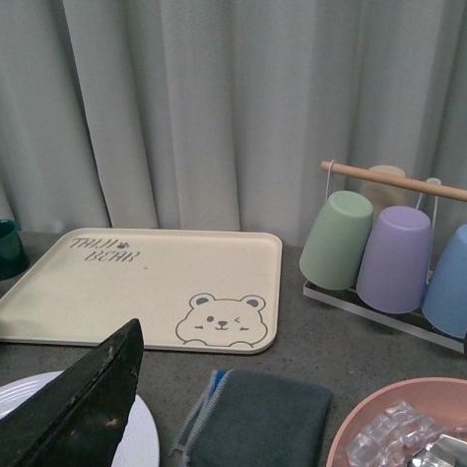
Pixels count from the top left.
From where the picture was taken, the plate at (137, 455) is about 14 inches away.
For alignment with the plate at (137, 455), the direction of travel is left.
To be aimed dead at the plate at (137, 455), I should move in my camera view down.
